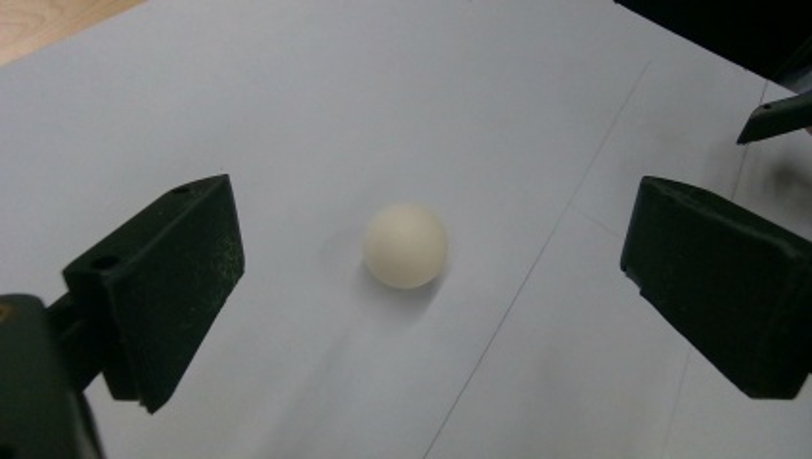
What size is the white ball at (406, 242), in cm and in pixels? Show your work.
Real size ≈ 3.8 cm
Edges: (406, 203), (406, 287)
Size in pixels = 287 - 203 = 84 px
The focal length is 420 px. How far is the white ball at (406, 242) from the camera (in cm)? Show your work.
Distance = focal length · real size / size in pixels = 420 · 3.8 / 84 = 19.0 cm
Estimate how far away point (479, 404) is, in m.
0.186
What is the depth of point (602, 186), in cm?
26.6
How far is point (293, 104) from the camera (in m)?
0.251
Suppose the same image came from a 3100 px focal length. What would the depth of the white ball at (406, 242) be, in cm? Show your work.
Distance = focal length · real size / size in pixels = 3100 · 3.8 / 84 = 140.2 cm
